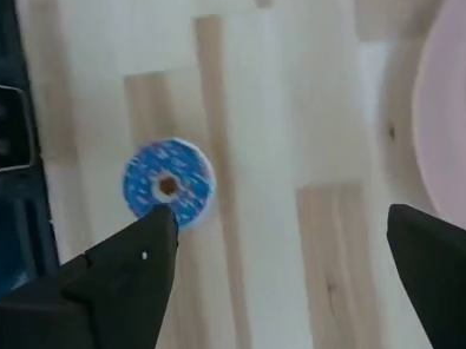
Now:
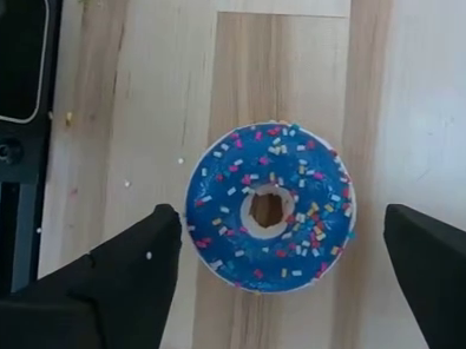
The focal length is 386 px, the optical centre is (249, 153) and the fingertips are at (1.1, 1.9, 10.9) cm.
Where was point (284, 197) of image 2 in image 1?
[179, 176]
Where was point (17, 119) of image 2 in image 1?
[25, 165]
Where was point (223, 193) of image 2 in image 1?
[140, 184]
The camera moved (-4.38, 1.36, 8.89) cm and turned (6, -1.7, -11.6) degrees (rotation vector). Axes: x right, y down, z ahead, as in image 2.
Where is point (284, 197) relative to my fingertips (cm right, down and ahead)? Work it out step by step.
Match in image 1: (179, 176)
Lens distortion: small
With the camera's turn undone = (179, 176) rotated by (-6, 1.7, 11.6) degrees = (183, 203)
Shift in x = 183 - 284 = -101 px
Pixels from centre = 183 - 249 = -66 px
Depth = (focal length * move right - pixels from centre * move ahead) / shift = (386 * (-4.38) - (-66) * 8.89) / (-101) = (-1690.68 - (-586.74)) / (-101) = -1103.94 / (-101) = 10.9 cm
Right of the camera = (x - centre x) * depth / focal length = (284 - 249) * 10.9 / 386 = 1.0 cm
Down from the camera = (y - centre y) * depth / focal length = (197 - 153) * 10.9 / 386 = 1.2 cm
Offset = (right, down, depth) - fingertips = (1.0, 1.2, 10.9) - (1.1, 1.9, 10.9) = (-0.1, -0.7, 0.0) cm
Would the fingertips close on that exact spot? yes
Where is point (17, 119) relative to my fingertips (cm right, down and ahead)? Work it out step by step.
Match in image 1: (25, 165)
Lens distortion: small
With the camera's turn undone = (25, 165) rotated by (-6, 1.7, 11.6) degrees = (38, 161)
Shift in y = 161 - 119 = 42 px
Pixels from centre = 161 - 153 = 8 px
Depth = (focal length * move down - pixels from centre * move ahead) / shift = (386 * 1.36 - 8 * 8.89) / 42 = (524.96 - 71.12) / 42 = 453.84 / 42 = 10.8 cm
Right of the camera = (x - centre x) * depth / focal length = (17 - 249) * 10.8 / 386 = -6.5 cm
Down from the camera = (y - centre y) * depth / focal length = (119 - 153) * 10.8 / 386 = -1.0 cm
Offset = (right, down, depth) - fingertips = (-6.5, -1.0, 10.8) - (1.1, 1.9, 10.9) = (-7.6, -2.9, -0.1) cm
Would the fingertips close on that exact spot? no
